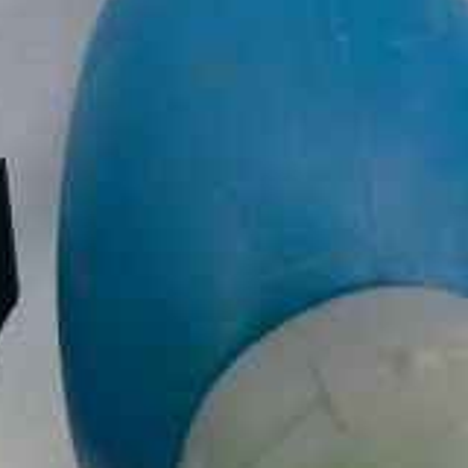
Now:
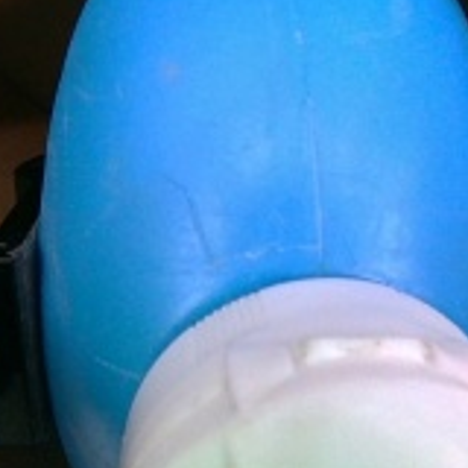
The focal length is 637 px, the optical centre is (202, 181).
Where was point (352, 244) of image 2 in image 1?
moved
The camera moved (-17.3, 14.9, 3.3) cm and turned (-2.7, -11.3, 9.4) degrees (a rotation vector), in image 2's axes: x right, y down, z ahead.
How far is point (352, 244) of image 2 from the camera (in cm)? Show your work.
Same point in image 1: it moved, so can't triangulate
Estimated depth ≈ 7.0 cm
